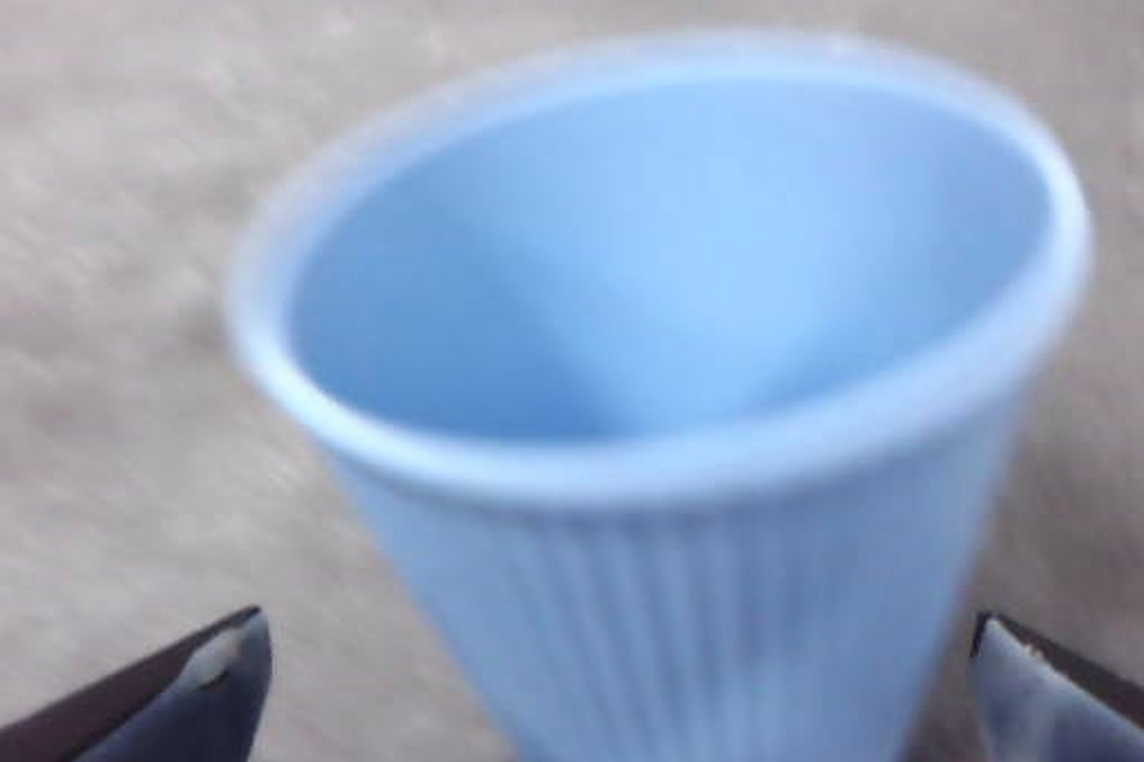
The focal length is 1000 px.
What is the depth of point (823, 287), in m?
0.14
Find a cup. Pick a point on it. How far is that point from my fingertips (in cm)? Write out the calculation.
Where the fingertips would meet: pixel (624, 633), depth ≈ 13.4 cm
Cup: pixel (660, 336), depth ≈ 15.2 cm
Forward = object depth - fingertip depth = 15.2 - 13.4 = 1.8 cm
Right of the fingertips ≈ 0.5 cm
Down from the fingertips ≈ -4.1 cm
Total distance = sqrt(forward^2 + right^2 + down^2) = sqrt(1.8^2 + 0.5^2 + (-4.1)^2) = 4.5 cm
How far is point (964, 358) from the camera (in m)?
0.09
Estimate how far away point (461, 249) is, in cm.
13.2
